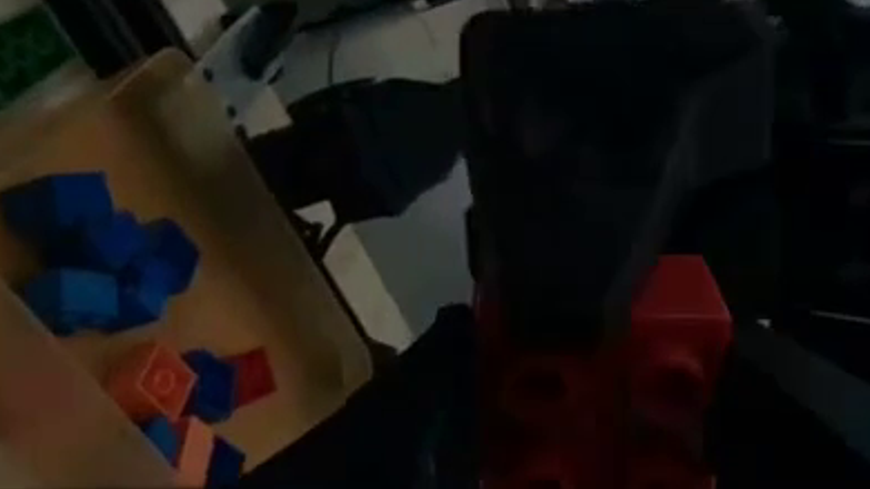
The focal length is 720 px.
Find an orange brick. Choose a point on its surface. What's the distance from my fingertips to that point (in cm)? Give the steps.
Where the fingertips would meet: at (596, 335), depth: about 11.0 cm
Orange brick: at (150, 380), depth: about 36.4 cm
Ahead = object depth - fingertip depth = 36.4 - 11.0 = 25.4 cm
Right of the fingertips: about -20.2 cm
Down from the fingertips: about 6.8 cm
Straight-line distance = sqrt(ahead^2 + right^2 + down^2) = sqrt(25.4^2 + (-20.2)^2 + 6.8^2) = 33.2 cm
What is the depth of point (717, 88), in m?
0.129
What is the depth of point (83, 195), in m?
0.340
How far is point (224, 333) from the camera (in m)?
0.457
